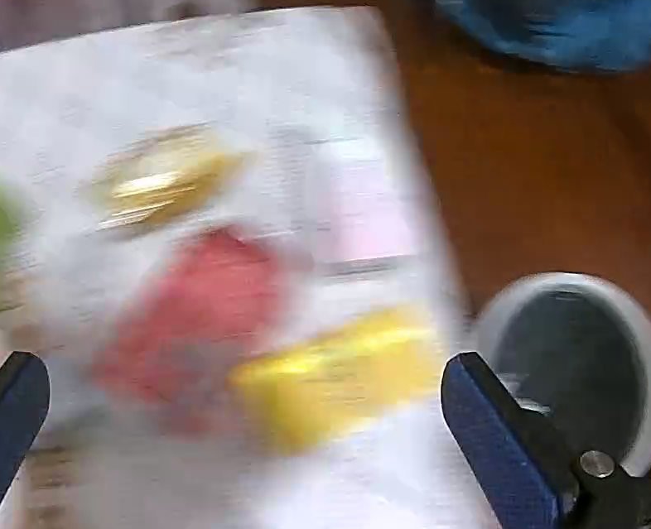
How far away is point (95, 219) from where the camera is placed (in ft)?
1.022

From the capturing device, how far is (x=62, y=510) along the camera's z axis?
0.236 metres

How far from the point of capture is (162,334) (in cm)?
22.8

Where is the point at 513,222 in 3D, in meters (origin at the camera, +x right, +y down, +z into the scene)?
(0.333, -0.067, 0.851)

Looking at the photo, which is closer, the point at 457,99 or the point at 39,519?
the point at 39,519

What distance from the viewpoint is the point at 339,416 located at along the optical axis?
0.265 m

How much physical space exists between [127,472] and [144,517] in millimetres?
28

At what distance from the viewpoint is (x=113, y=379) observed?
0.221 m

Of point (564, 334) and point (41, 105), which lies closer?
point (41, 105)

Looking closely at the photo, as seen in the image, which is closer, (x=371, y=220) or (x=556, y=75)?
(x=371, y=220)

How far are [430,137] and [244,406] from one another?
746 millimetres

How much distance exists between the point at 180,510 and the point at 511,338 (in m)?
0.457

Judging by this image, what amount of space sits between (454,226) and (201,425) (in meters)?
0.654

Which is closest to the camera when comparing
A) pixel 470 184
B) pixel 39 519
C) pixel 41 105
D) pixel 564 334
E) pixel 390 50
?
pixel 39 519

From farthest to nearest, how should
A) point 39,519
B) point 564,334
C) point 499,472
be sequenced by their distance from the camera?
point 564,334 → point 39,519 → point 499,472

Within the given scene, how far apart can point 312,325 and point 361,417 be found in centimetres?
6.3

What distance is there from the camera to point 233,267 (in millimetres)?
244

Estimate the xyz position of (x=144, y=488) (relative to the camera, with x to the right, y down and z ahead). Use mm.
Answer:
(-94, 127, 249)

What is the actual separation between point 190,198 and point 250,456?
0.148 meters

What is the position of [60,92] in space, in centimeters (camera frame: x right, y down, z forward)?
(-21.1, -13.8, 35.3)

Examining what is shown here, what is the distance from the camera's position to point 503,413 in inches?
3.57

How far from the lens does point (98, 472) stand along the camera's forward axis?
0.249m

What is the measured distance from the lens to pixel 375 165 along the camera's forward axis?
0.306m
